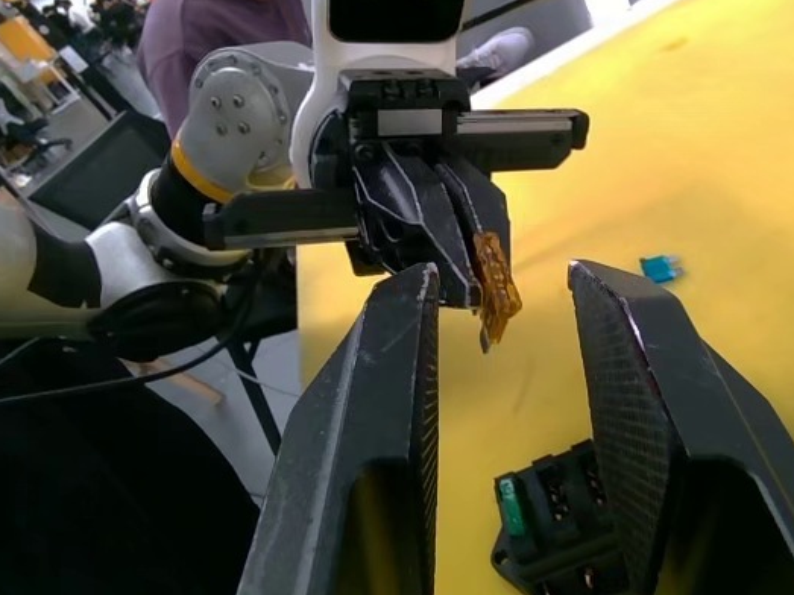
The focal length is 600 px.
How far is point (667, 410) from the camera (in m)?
0.062
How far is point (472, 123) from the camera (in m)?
0.176
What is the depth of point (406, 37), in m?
0.184
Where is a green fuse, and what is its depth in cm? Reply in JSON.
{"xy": [510, 507], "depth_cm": 20.1}
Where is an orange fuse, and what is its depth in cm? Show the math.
Position in the image: (495, 292)
Edge pixels: (494, 232), (502, 338)
Size in pixels = √((502 − 494)² + (338 − 232)²) = 106 px
Real size ≈ 2.0 cm
Depth = focal length × real size / size in pixels = 600 × 2.0 / 106 = 11.3 cm
